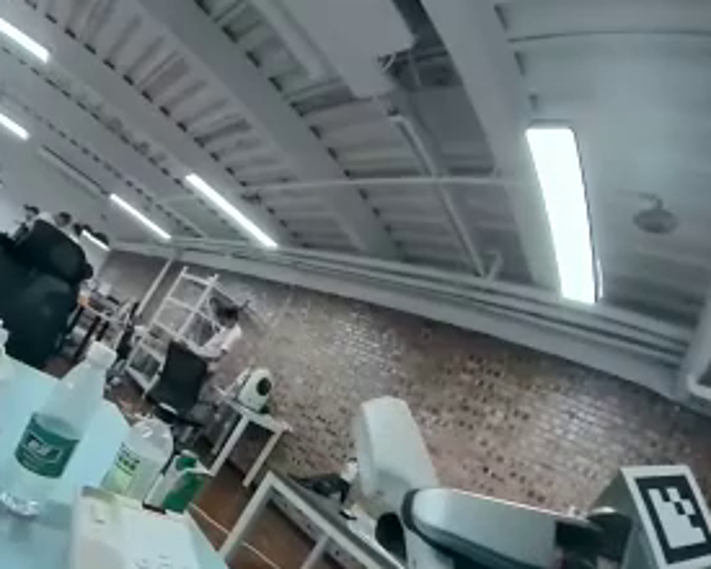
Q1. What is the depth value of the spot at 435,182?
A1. 2.45 m.

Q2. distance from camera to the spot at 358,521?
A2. 1.38 m.

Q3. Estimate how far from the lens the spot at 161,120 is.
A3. 3.60 m.

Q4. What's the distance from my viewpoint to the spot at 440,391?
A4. 3.17 m.

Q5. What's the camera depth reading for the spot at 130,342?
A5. 4.15 m.

